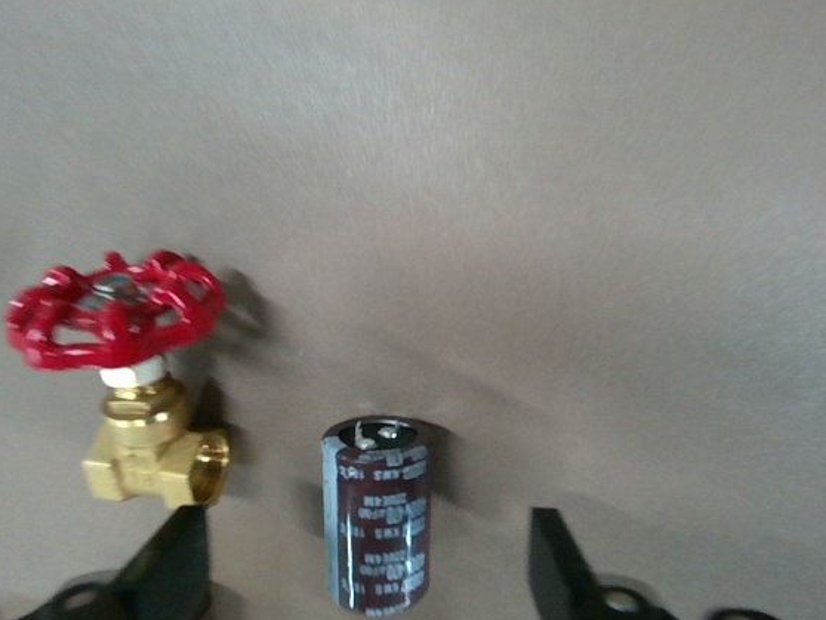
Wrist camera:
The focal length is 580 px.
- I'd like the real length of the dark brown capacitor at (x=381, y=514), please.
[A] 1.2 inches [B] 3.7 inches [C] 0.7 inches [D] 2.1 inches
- D
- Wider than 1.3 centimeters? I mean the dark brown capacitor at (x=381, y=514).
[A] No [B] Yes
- B
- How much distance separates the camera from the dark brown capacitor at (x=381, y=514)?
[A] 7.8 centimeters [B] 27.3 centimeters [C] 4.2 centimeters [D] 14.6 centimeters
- D
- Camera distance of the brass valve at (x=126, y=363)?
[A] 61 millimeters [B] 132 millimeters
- B
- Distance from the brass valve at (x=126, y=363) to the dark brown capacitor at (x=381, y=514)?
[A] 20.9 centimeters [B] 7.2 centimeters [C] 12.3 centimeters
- B
